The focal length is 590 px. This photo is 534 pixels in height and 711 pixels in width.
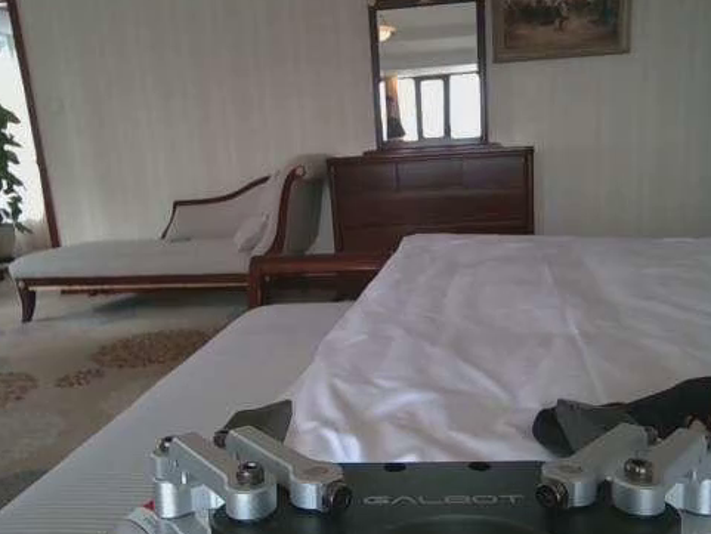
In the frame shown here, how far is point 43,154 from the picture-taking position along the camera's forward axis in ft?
13.659

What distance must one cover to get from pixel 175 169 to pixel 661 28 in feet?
10.394

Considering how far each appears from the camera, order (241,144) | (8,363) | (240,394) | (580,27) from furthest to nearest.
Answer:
(241,144) > (580,27) > (8,363) > (240,394)

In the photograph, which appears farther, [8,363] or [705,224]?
[705,224]

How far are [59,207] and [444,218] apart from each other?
2.744 metres

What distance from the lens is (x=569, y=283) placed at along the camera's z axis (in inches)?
44.95

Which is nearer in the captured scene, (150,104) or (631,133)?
(631,133)

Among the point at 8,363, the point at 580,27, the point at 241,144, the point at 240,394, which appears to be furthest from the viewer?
the point at 241,144

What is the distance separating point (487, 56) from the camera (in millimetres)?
3500

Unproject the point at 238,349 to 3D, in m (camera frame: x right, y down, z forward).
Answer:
(-0.291, 0.209, 1.480)

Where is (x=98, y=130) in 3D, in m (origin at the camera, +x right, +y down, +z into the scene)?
(-1.730, -0.916, 4.057)

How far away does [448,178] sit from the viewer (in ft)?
10.615

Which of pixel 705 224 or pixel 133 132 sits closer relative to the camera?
pixel 705 224

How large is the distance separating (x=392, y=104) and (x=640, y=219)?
171.1 centimetres

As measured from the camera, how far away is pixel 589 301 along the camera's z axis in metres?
1.024

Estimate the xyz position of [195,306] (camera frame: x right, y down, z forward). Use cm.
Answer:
(-98.9, 25.2, 369.7)

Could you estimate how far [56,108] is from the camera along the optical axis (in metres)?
4.082

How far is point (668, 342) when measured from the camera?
0.810 m

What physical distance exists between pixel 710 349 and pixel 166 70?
3820mm

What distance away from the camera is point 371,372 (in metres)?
0.789

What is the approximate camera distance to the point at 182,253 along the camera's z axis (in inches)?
136.96

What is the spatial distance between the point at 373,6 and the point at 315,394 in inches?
128.24

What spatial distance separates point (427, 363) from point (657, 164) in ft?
10.713
